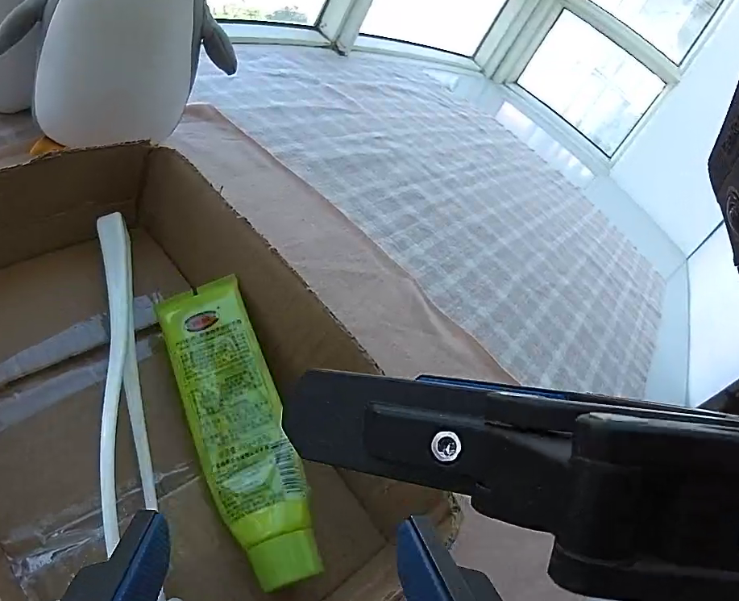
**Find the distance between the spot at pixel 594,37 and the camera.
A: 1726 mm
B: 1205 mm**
B

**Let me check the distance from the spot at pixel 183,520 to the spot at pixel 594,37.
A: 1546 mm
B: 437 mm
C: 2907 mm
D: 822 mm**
A

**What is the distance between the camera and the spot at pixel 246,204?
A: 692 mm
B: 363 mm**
B

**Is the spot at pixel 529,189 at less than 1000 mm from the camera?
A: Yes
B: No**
A

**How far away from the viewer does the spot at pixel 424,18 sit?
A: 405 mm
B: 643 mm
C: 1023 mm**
C

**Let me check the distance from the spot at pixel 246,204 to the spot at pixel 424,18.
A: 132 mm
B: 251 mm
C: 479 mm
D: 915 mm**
D

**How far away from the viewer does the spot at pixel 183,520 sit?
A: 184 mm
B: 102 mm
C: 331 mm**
A

